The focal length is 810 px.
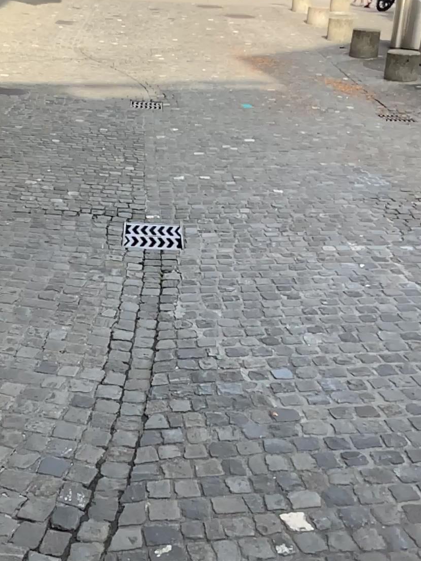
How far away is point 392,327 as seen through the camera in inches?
150

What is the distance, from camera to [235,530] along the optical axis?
7.89ft

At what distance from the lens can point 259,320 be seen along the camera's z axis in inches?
152

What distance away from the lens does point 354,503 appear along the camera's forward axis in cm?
254

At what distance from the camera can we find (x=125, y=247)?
15.5ft

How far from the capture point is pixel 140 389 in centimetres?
321

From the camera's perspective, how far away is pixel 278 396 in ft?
10.5

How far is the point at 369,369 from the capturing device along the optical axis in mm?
3410

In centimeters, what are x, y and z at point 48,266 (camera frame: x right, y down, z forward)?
(-87, -7, 433)

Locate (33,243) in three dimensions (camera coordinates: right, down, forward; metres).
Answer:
(-1.02, -0.21, 4.65)

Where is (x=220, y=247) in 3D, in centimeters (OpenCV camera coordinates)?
(6, -19, 480)

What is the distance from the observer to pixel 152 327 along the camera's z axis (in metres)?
3.74
